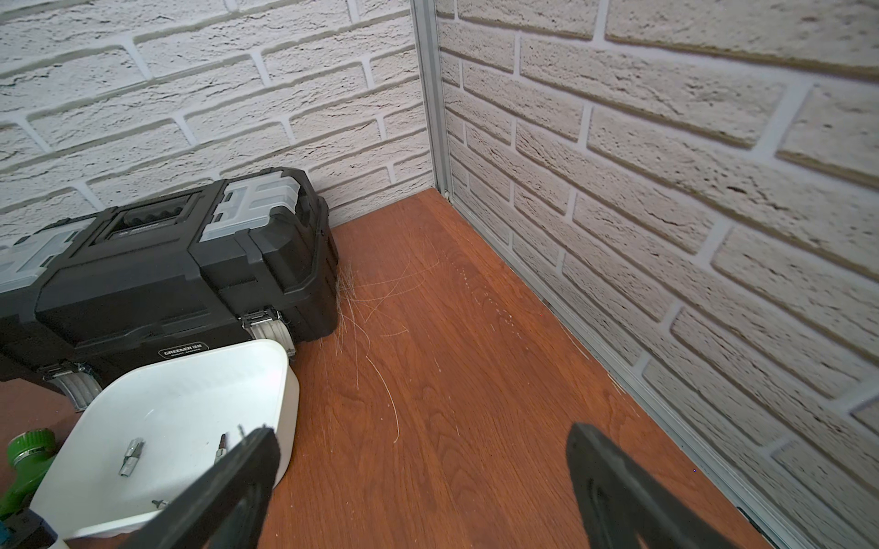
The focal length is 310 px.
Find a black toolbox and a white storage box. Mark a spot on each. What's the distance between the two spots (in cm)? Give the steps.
Black toolbox: pixel (206, 267), depth ≈ 34.0 cm
White storage box: pixel (181, 401), depth ≈ 40.8 cm
Offset across the image ≈ 18.4 cm
Depth offset = 40.8 − 34.0 = 6.8 cm
Distance = √(offset across the image² + depth offset²) = √(18.4² + 6.8²) = 19.6 cm
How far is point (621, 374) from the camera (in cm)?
40.7
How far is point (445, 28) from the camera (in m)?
0.487
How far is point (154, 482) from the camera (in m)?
0.348
